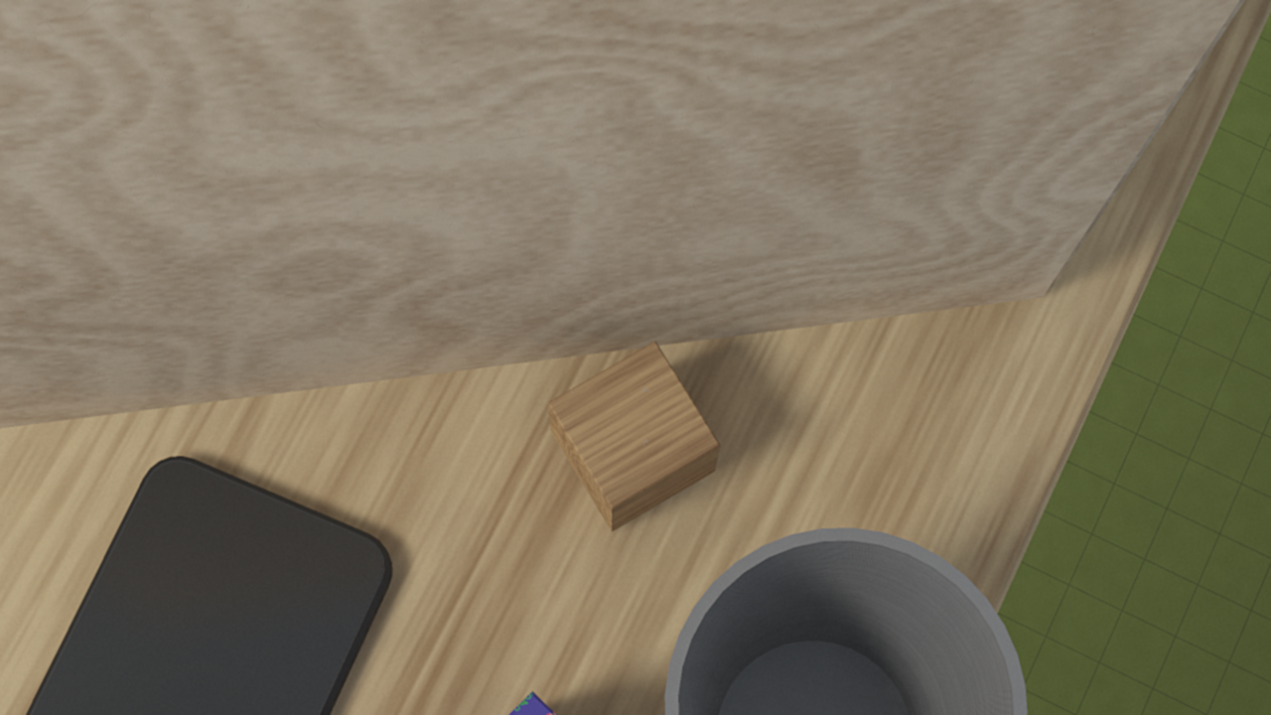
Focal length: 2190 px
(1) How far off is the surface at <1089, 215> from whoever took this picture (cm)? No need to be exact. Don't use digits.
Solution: Fifty-three centimetres
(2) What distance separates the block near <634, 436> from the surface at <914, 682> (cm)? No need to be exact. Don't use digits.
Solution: Nine centimetres
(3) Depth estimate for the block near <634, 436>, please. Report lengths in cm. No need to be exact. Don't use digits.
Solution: Fifty-six centimetres
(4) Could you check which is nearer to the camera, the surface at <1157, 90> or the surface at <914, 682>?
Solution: The surface at <1157, 90>
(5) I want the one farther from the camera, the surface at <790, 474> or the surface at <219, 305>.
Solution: The surface at <790, 474>
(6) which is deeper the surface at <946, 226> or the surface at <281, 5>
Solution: The surface at <946, 226>
